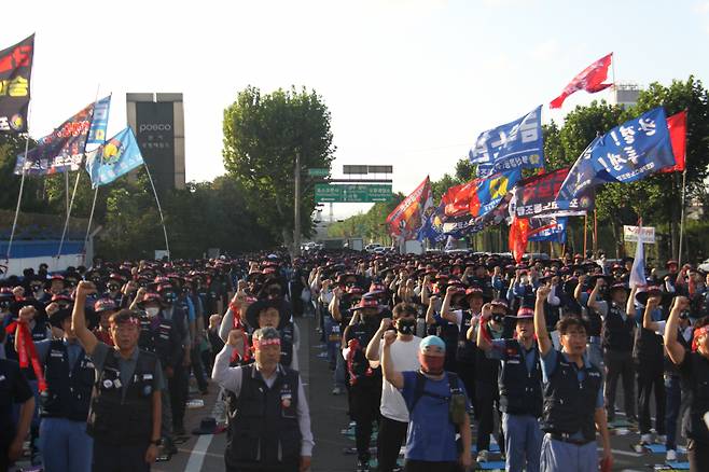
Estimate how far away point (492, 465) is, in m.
9.062
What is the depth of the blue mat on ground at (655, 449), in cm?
971.9
